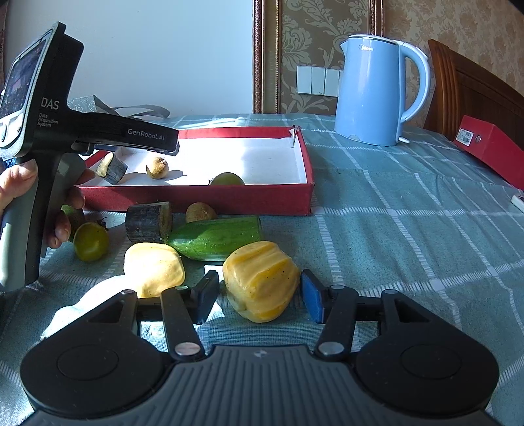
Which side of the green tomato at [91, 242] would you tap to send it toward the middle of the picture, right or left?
Left
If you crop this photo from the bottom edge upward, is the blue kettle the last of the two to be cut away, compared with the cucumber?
Yes
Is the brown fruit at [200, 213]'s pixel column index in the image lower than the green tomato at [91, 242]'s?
No
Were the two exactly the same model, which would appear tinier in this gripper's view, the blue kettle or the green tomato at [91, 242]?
The blue kettle
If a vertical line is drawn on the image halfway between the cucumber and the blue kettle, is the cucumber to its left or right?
Left
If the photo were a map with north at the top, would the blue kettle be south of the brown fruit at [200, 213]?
No
